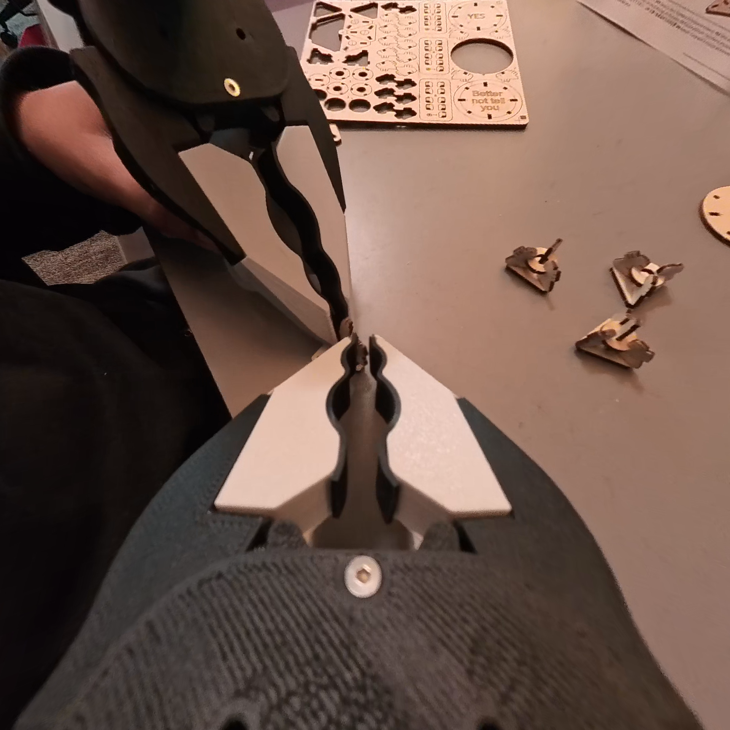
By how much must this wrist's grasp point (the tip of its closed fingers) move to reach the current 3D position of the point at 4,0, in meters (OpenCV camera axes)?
(-1.785, -1.788, 1.363)

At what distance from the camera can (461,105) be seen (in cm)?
24.4

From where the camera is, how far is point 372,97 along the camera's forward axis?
0.25 metres

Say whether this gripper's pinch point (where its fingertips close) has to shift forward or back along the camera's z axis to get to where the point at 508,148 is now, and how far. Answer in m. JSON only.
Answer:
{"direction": "forward", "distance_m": 0.078}

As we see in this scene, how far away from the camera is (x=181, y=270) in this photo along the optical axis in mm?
198

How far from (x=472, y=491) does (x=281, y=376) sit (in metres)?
0.13

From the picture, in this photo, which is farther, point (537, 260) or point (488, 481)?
point (537, 260)

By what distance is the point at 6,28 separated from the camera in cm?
148.2

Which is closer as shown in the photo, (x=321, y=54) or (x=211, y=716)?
(x=211, y=716)

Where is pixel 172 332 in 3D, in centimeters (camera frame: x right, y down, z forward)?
(-14.6, -2.4, 23.3)

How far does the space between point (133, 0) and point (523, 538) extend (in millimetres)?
189

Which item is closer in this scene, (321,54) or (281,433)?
(281,433)

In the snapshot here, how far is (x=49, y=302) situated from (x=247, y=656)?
24.3cm

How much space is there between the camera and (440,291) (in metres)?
0.19

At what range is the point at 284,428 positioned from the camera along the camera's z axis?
0.273 feet

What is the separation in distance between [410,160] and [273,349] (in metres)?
0.18

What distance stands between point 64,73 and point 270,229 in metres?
0.15

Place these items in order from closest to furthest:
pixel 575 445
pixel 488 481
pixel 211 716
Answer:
pixel 211 716
pixel 488 481
pixel 575 445

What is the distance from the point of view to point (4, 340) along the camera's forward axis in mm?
162

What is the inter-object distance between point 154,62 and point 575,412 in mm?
227

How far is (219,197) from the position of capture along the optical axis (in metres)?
0.12

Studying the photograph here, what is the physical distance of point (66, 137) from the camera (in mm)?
140

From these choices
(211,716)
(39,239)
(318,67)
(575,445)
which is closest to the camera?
(211,716)

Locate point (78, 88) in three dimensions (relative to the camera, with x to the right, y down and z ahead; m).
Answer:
(-0.127, -0.123, 0.136)

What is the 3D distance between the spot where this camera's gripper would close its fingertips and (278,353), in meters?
0.06

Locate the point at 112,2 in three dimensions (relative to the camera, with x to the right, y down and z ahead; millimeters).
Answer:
(-79, -114, 96)

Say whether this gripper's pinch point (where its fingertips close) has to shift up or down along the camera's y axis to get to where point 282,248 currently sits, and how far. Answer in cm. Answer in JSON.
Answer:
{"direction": "up", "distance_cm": 3.7}
